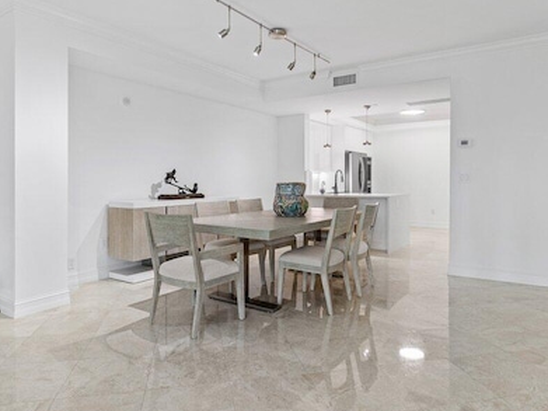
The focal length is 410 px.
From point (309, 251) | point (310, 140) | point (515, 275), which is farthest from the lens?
point (310, 140)

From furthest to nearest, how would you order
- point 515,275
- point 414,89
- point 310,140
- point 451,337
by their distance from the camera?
point 310,140 → point 414,89 → point 515,275 → point 451,337

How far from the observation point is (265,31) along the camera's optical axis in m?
3.94

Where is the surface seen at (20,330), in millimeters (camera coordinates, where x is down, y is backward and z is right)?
(888, -2963, -1815)

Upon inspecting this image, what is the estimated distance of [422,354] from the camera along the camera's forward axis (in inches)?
98.3

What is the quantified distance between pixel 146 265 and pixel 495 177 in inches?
159

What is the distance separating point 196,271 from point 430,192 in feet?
26.0

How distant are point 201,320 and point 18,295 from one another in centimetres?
147

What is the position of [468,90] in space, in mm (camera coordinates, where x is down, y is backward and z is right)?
(-1269, -4408, 2145)

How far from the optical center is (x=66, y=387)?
84.2 inches

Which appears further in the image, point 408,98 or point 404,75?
point 408,98

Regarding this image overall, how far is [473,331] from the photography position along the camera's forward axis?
286cm

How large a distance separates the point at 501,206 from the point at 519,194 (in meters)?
0.21

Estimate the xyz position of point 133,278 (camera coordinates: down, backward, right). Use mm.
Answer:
(760, -4319, -1471)

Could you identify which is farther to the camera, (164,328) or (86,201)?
(86,201)

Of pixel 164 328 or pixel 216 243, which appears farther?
pixel 216 243

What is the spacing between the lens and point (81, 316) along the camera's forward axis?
326 cm

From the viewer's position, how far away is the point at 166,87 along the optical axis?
5.09 m

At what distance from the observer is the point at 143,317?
3.21m

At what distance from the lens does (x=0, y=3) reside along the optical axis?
3.16m

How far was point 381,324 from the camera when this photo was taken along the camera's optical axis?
9.86ft

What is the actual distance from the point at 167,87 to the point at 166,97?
6.0 inches

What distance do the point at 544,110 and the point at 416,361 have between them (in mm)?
3103
